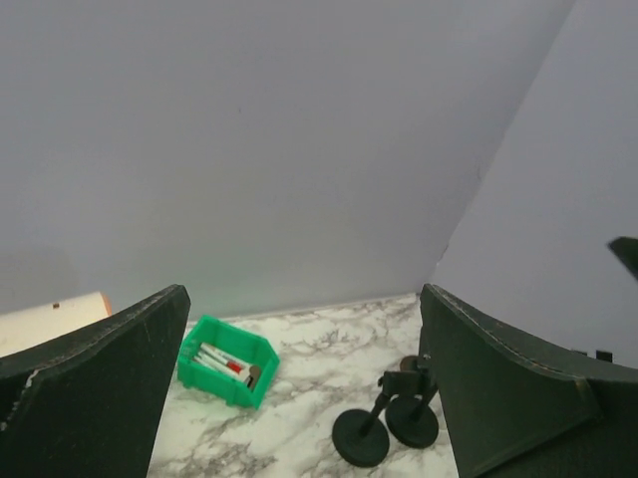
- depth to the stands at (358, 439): 72.6 cm
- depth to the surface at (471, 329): 10.0 cm
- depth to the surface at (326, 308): 101.9 cm
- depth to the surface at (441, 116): 80.0 cm
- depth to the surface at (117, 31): 50.1 cm
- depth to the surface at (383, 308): 107.5 cm
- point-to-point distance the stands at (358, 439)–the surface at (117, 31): 75.8 cm
